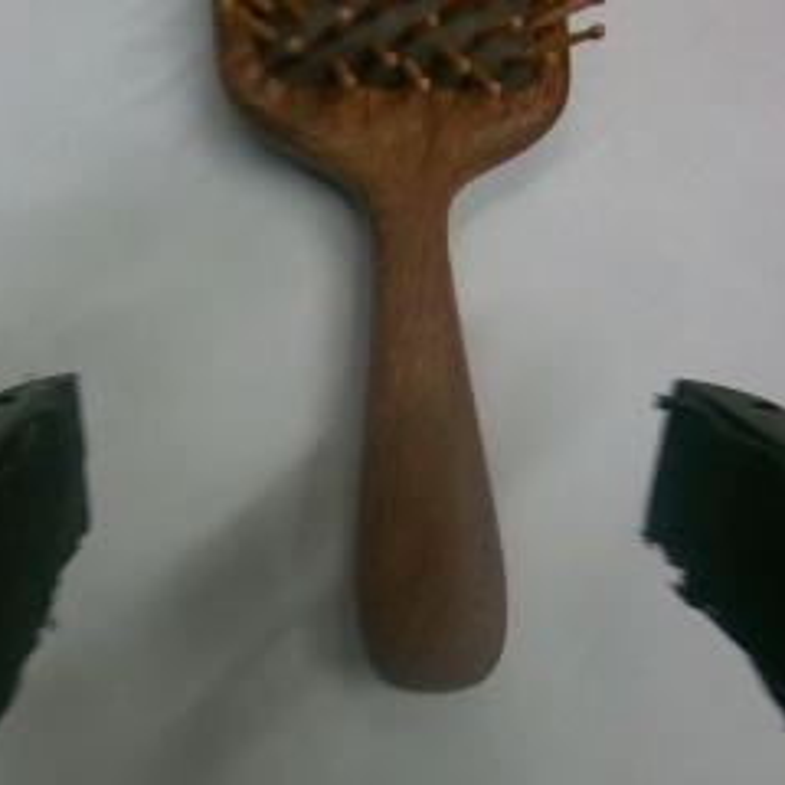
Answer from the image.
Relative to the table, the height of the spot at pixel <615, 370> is 0.000 meters.
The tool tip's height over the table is 0.044 meters.
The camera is 0.154 meters above the table.
